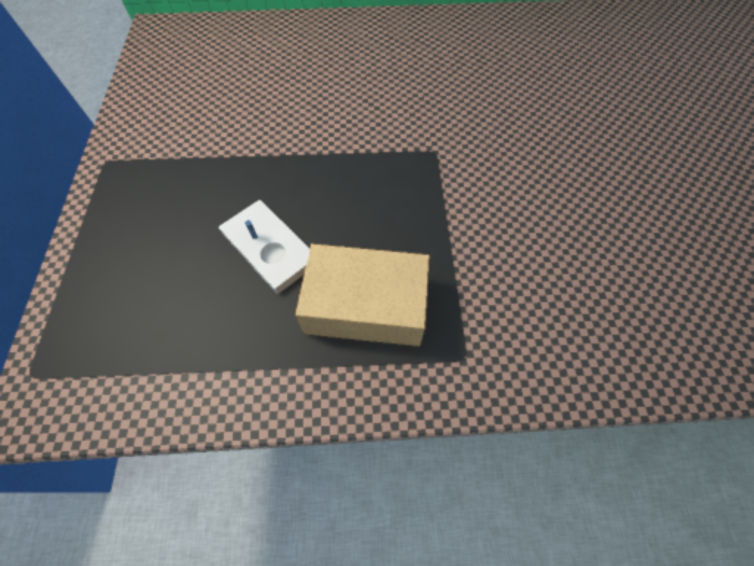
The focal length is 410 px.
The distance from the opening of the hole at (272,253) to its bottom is 1.3 centimeters.
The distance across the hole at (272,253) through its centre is 3.1 centimeters.
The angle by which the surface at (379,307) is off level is 0 deg.
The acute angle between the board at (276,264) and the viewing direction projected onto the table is 43 deg.
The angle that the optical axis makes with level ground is 63 deg.
